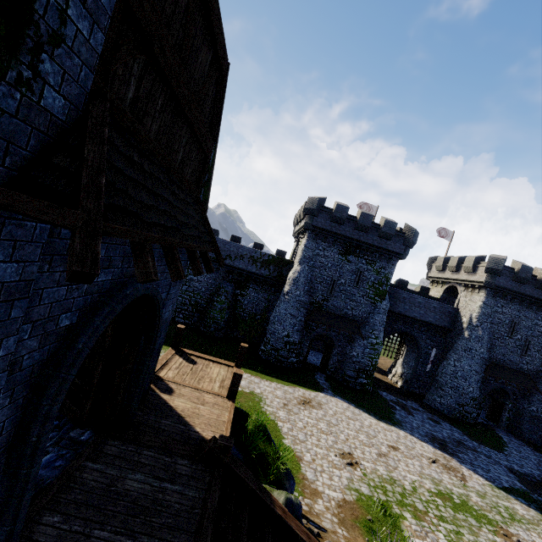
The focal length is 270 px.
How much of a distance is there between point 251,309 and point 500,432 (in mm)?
28753

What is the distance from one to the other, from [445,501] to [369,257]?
19165 mm

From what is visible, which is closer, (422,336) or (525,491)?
(525,491)

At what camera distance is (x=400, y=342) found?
3475 centimetres

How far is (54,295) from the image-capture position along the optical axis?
120 inches

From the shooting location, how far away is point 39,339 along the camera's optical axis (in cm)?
302

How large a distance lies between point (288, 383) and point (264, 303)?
10.2 m

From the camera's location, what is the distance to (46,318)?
3.03 meters

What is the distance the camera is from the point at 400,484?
14164 mm

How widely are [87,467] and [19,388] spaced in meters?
3.68

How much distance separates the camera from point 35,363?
121 inches

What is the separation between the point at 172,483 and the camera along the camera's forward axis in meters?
5.59

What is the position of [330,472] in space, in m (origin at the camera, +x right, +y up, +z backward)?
(2.97, -9.99, -13.46)

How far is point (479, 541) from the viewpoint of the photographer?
1205 centimetres

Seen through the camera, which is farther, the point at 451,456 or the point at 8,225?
the point at 451,456

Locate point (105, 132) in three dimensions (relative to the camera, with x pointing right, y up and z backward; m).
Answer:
(-1.56, 1.30, -2.55)

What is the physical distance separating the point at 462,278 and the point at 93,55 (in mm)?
37913

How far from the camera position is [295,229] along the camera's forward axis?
3597 cm

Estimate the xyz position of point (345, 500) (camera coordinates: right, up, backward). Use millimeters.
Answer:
(3304, -10135, -11945)

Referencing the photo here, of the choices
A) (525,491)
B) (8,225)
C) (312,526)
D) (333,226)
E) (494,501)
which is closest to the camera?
(8,225)

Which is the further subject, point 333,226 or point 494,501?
point 333,226

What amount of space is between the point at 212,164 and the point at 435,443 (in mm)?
24758

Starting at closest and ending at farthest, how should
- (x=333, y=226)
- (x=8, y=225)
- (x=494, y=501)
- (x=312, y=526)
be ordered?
1. (x=8, y=225)
2. (x=312, y=526)
3. (x=494, y=501)
4. (x=333, y=226)
